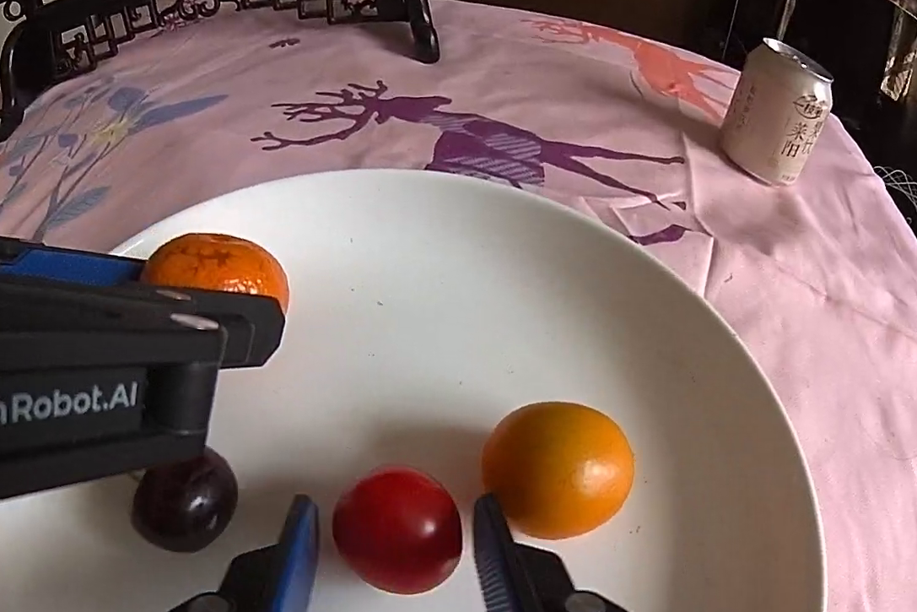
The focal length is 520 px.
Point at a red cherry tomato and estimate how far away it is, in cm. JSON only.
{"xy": [395, 526], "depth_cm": 11.1}
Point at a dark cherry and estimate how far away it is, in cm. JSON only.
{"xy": [184, 503], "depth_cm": 11.9}
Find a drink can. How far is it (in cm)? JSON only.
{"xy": [784, 95], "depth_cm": 21.2}
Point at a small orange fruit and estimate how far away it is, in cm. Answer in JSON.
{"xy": [558, 465], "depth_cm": 11.6}
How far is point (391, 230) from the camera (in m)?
0.184
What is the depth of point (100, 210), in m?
0.229
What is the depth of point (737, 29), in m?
0.621
